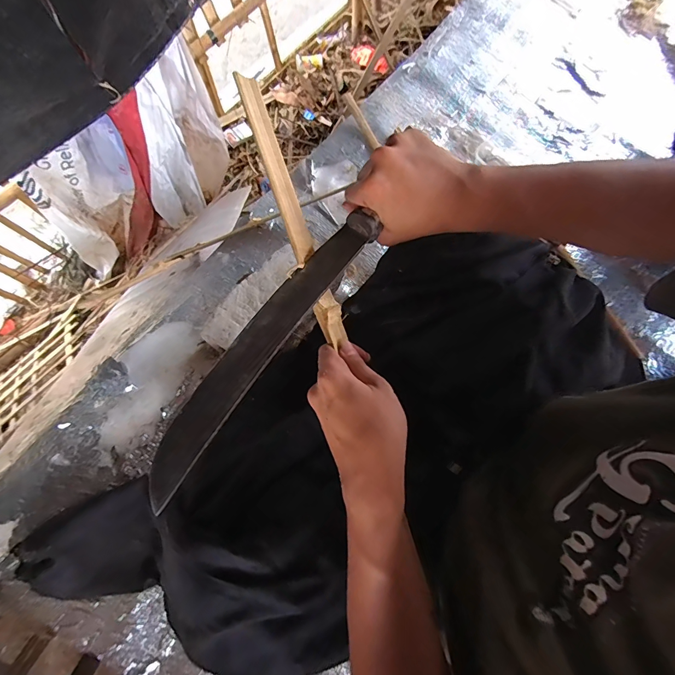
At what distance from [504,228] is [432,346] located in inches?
7.61

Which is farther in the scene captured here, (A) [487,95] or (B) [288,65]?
(B) [288,65]

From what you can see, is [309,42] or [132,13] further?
[309,42]

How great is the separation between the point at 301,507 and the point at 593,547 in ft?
0.88

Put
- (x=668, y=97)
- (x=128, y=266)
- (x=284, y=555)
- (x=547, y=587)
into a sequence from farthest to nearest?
(x=128, y=266) → (x=668, y=97) → (x=284, y=555) → (x=547, y=587)

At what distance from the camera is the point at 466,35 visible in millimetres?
792

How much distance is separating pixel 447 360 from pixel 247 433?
0.29 meters

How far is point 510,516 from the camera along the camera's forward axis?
327 millimetres

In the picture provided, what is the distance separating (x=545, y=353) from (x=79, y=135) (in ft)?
3.45

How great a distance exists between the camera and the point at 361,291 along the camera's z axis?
1.790 feet

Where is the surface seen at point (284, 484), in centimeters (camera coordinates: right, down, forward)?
(-6.1, 16.7, 41.2)

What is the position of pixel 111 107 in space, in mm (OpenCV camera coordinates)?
(-510, -519, 815)

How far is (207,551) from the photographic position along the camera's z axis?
364 mm

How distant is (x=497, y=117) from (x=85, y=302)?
134.0 cm

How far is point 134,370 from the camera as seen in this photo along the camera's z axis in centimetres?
64.1

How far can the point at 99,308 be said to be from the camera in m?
1.23

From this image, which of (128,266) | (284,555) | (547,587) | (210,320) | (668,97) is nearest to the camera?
(547,587)

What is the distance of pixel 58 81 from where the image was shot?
2.198 feet

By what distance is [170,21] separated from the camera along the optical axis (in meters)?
0.83

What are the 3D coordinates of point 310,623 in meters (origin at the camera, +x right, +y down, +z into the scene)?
(-0.028, 0.300, 0.379)

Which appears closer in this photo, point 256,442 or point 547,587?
point 547,587

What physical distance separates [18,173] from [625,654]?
3.862 feet

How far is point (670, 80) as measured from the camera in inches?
30.06
